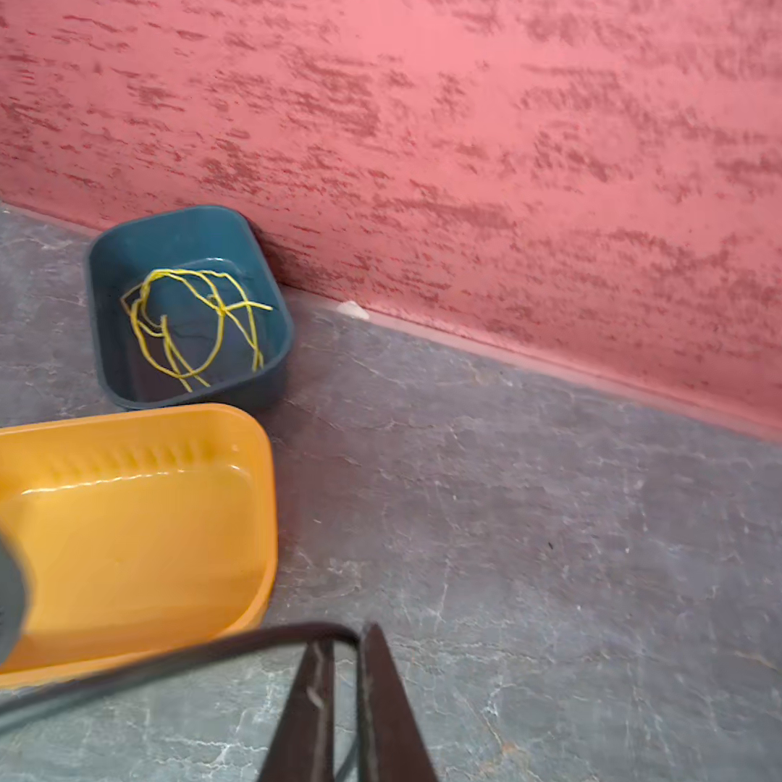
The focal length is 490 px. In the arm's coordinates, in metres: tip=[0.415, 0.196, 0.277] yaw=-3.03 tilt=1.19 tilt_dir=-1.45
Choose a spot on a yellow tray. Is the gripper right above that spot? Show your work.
Yellow tray: pixel (127, 504)
Where the gripper would land: (344, 779)
Error right in the picture ~ -0.172 m
Error up in the picture ~ 0.165 m
Picture right, in the arm's axes = (cos(yaw), sin(yaw)) = (cos(-3.03), sin(-3.03)) = (-0.994, -0.111)
Picture up, in the arm's axes = (-sin(yaw), cos(yaw)) = (0.111, -0.994)
Move = error right * picture right + error up * picture up = -0.172 * (-0.994, -0.111) + 0.165 * (0.111, -0.994) = (0.189, -0.145) m
New position = tip + move = (0.415, 0.196) + (0.189, -0.145) = (0.604, 0.051) m
Length of the move = sqrt(0.189**2 + (-0.145)**2) = 0.238 m
Lined up (within 0.02 m)? 0.238 >= 0.02, so no
